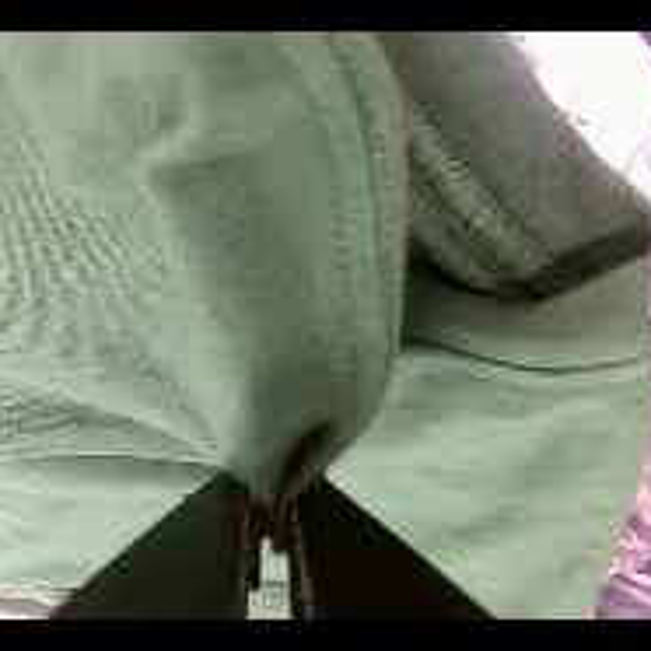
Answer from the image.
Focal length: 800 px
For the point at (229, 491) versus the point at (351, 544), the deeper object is the point at (229, 491).
